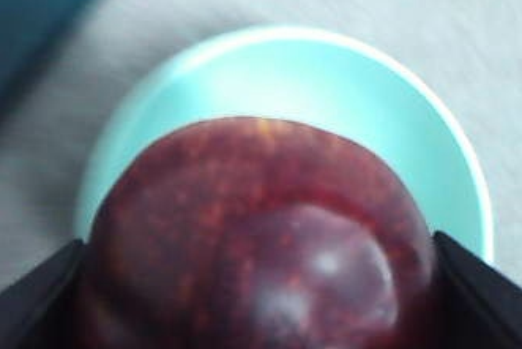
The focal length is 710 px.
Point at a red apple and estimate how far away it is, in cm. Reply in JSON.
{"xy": [257, 319], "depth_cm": 9.0}
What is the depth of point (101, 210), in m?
0.109
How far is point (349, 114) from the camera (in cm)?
25.6
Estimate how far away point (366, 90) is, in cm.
24.6
